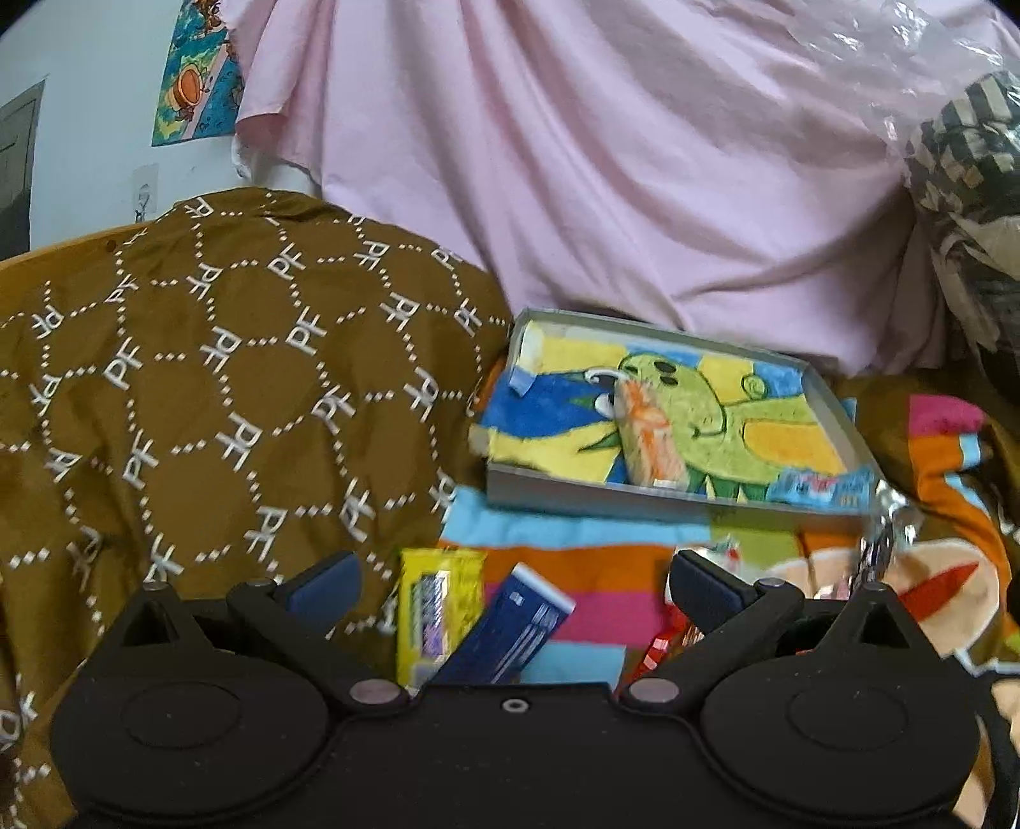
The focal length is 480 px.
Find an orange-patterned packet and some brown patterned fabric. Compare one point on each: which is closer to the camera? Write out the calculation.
Orange-patterned packet: at (653, 458), depth ≈ 33.8 cm
Brown patterned fabric: at (239, 389), depth ≈ 28.4 cm
Compare the depths: 28.4 < 33.8
Answer: brown patterned fabric
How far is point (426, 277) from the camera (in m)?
0.380
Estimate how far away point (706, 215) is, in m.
0.448
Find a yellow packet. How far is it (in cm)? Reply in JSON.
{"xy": [440, 602], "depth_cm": 26.5}
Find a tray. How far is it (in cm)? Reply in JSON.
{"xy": [515, 488], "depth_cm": 32.2}
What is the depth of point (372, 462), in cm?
30.6
